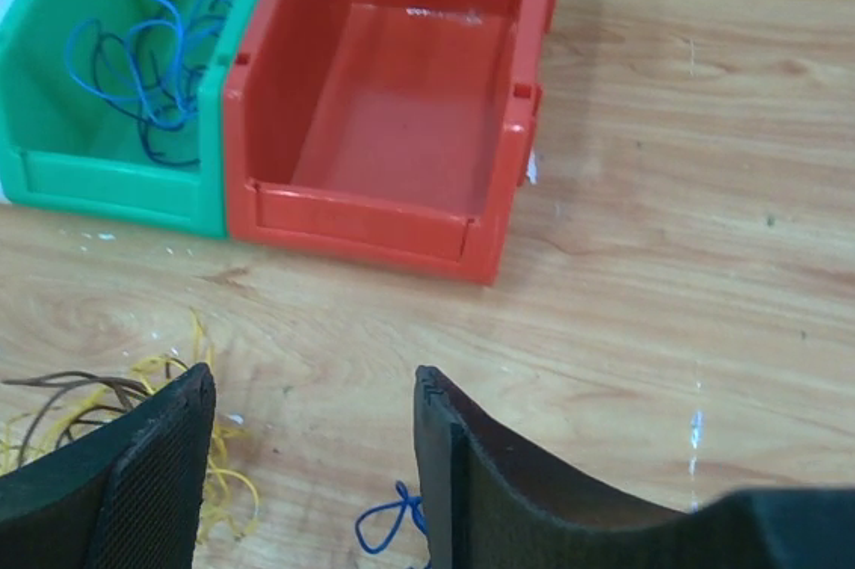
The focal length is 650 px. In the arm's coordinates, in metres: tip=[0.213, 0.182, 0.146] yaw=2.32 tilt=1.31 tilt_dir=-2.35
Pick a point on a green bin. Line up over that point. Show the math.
Green bin: pixel (73, 163)
Spot straight below the gripper: (382, 483)
Gap right in the image ≈ -0.136 m
Gap up in the image ≈ 0.142 m
Image right, in the arm's axes = (cos(yaw), sin(yaw)) = (cos(2.32), sin(2.32)) = (-0.681, 0.732)
Image up, in the arm's axes = (-sin(yaw), cos(yaw)) = (-0.732, -0.681)
Move = gap right × image right + gap up × image up = -0.136 × (-0.681, 0.732) + 0.142 × (-0.732, -0.681) = (-0.011, -0.196) m
Target = tip + move = (0.213, 0.182) + (-0.011, -0.196) = (0.202, -0.014) m
Length of the move = √((-0.011)² + (-0.196)²) = 0.196 m
Already lined up (within 0.02 m)? 0.196 ≥ 0.02, so no
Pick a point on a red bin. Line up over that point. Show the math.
Red bin: pixel (385, 95)
Spot straight below the gripper: (382, 483)
Gap right in the image ≈ 0.008 m
Gap up in the image ≈ 0.198 m
Image right, in the arm's axes = (cos(yaw), sin(yaw)) = (cos(2.32), sin(2.32)) = (-0.681, 0.732)
Image up, in the arm's axes = (-sin(yaw), cos(yaw)) = (-0.732, -0.681)
Move = gap right × image right + gap up × image up = 0.008 × (-0.681, 0.732) + 0.198 × (-0.732, -0.681) = (-0.150, -0.129) m
Target = tip + move = (0.213, 0.182) + (-0.150, -0.129) = (0.063, 0.053) m
Length of the move = √((-0.150)² + (-0.129)²) = 0.198 m
Already lined up (within 0.02 m)? 0.198 ≥ 0.02, so no
